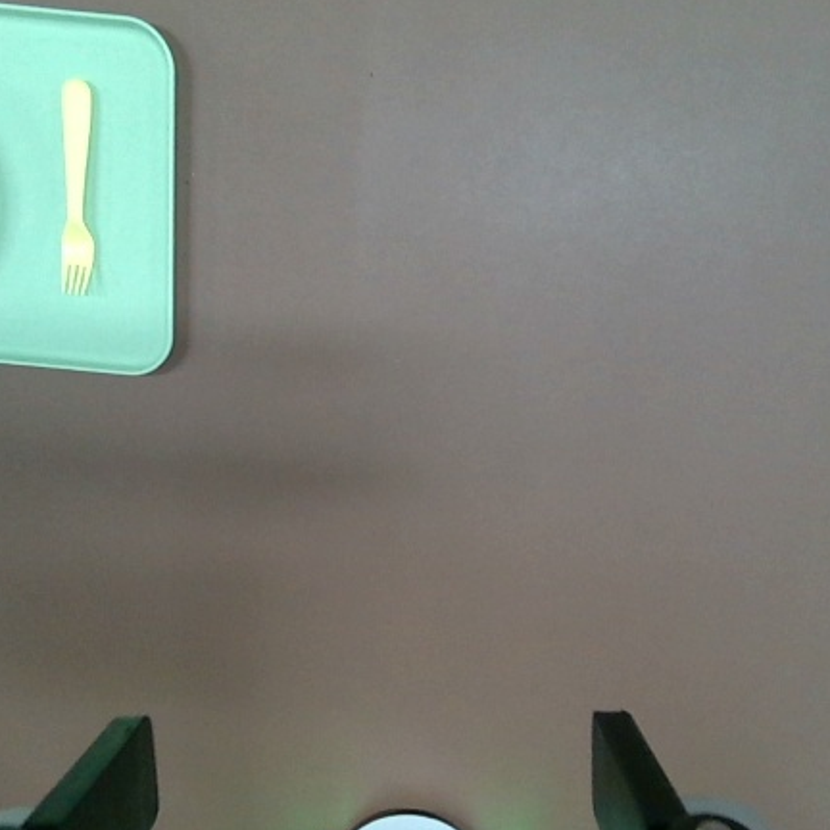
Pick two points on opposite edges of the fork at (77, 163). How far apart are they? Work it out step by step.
True size ≈ 16.0 cm
Edge pixels: (77, 79), (77, 294)
Size in the image = 294 - 79 = 215 px
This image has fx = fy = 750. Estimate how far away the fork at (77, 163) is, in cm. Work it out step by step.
Distance from the camera = focal length × true size / size in the image = 750 × 16.0 / 215 = 55.8 cm
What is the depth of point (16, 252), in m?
0.59
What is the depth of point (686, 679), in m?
0.68
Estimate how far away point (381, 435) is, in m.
0.63
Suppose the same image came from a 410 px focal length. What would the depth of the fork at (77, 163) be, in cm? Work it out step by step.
Distance from the camera = focal length × true size / size in the image = 410 × 16.0 / 215 = 30.5 cm
